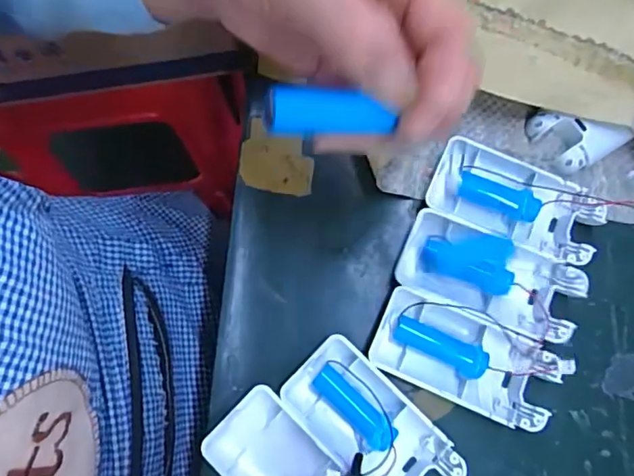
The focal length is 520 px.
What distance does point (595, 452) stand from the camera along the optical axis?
26.9 centimetres

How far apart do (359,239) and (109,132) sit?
0.52 metres

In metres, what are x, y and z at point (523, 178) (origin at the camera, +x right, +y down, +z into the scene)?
(0.114, -0.033, 0.290)

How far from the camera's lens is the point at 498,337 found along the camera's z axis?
10.69 inches

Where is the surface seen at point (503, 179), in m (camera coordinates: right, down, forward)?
(0.103, -0.032, 0.289)

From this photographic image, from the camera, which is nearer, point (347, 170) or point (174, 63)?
point (347, 170)

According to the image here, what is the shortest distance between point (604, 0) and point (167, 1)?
0.22 metres

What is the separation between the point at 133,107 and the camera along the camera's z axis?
0.64 meters

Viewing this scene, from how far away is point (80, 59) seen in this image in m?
0.52

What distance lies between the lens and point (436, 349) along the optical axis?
27.1cm

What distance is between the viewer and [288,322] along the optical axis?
0.28m

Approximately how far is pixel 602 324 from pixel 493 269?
0.07 meters

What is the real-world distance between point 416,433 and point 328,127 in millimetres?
167

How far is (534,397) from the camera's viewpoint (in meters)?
0.27

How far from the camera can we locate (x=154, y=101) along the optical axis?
2.106 ft

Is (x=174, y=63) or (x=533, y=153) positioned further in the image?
(x=174, y=63)

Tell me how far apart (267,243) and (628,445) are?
21.6cm

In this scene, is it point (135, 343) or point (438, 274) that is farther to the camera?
point (135, 343)

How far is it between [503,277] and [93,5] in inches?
9.66

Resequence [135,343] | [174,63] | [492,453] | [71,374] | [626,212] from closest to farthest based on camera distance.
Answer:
[71,374] < [492,453] < [626,212] < [135,343] < [174,63]

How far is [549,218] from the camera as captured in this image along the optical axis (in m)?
0.29

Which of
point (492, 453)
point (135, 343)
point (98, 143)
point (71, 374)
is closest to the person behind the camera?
point (71, 374)

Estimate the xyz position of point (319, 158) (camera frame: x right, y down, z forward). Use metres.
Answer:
(0.001, -0.046, 0.302)
